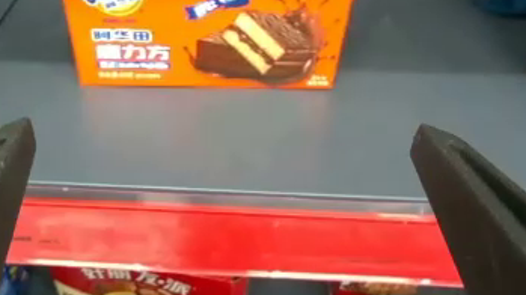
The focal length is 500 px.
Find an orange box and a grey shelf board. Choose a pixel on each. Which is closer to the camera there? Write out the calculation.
Orange box: at (210, 2), depth ≈ 31.0 cm
Grey shelf board: at (454, 68), depth ≈ 37.3 cm
Depths: 31.0 < 37.3
Closer to the camera: orange box
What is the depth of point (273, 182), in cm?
28.2
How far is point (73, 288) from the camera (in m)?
0.625
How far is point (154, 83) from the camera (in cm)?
34.9
